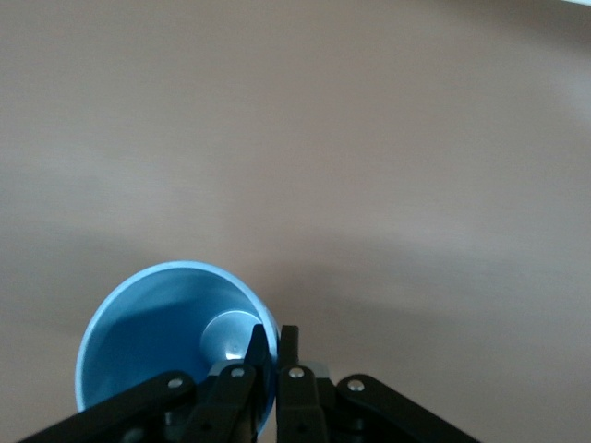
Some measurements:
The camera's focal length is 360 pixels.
camera to the spot at pixel (296, 130) distance pls -> Around 30.1 cm.
Determine whether the cup seen at (171, 337) or the spot at pixel (452, 329) is closer to the camera. -> The cup seen at (171, 337) is closer.
is the spot at pixel (131, 136) closer than 40 cm to the camera
Yes or no? -> Yes
Judging from the image, how far is the cup seen at (171, 337) from the spot at pixel (296, 130)? -> About 19.0 cm apart.
